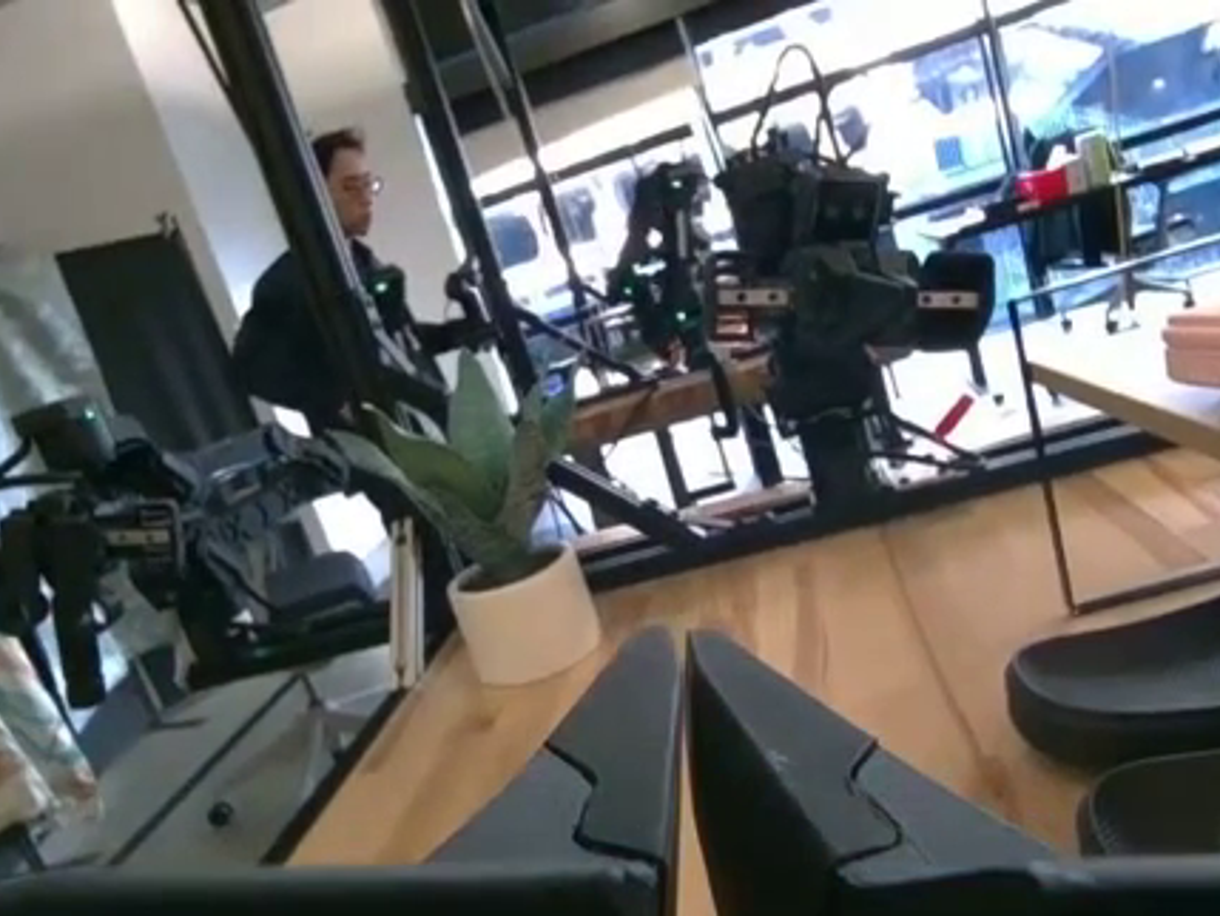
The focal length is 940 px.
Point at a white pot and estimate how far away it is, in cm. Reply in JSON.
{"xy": [533, 630], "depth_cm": 64.4}
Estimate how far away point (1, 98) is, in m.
3.37
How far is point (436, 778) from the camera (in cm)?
55.5
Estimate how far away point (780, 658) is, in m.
0.57
